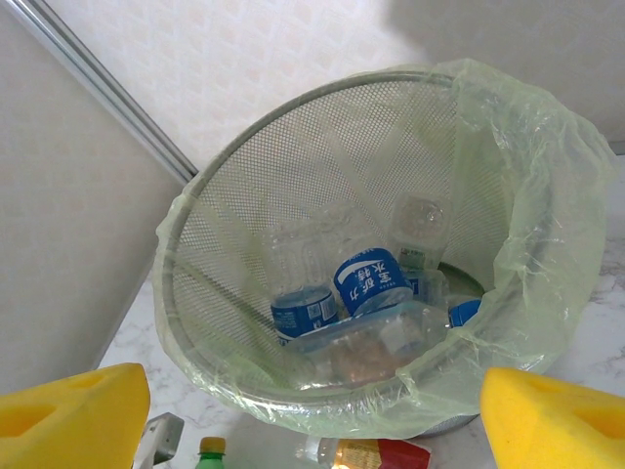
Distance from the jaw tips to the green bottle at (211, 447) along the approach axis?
0.224 m along the approach axis.
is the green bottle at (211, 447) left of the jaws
yes
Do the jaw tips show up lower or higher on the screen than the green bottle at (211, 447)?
The jaw tips are higher in the photo.
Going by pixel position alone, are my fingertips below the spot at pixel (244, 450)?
No.
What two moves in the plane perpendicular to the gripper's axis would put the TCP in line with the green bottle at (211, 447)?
It's 0.117 m to the left and 0.325 m down in the gripper's frame.
